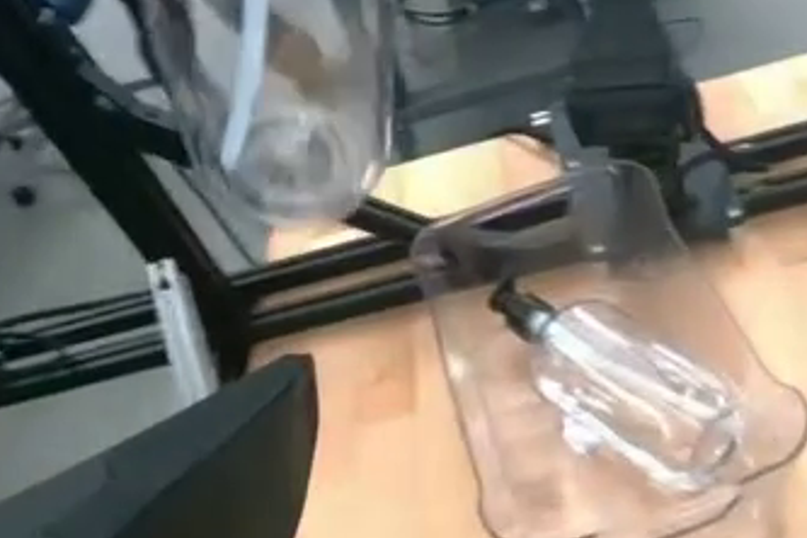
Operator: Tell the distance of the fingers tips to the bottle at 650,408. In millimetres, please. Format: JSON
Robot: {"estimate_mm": 410}
